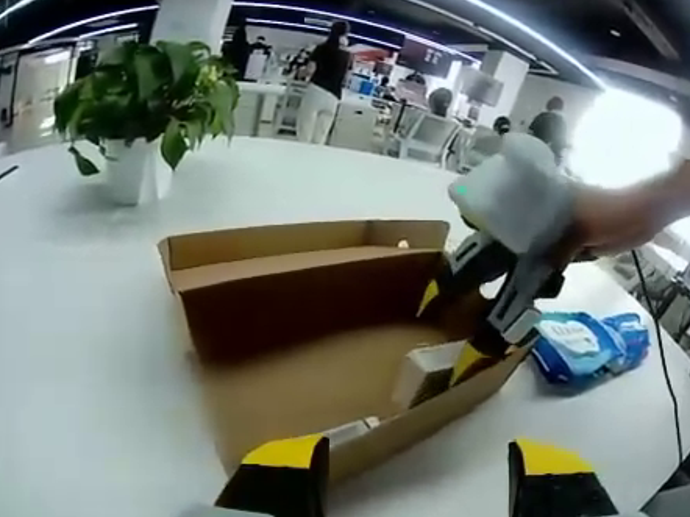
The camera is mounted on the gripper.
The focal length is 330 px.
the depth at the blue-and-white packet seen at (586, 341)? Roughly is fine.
353 mm
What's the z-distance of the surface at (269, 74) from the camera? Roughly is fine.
4728 mm
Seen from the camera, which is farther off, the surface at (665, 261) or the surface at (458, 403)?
the surface at (665, 261)
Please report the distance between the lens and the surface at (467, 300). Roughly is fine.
346 mm
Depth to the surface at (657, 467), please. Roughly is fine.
203 mm
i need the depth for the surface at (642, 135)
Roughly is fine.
2904 mm
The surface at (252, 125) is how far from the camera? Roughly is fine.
2912 mm
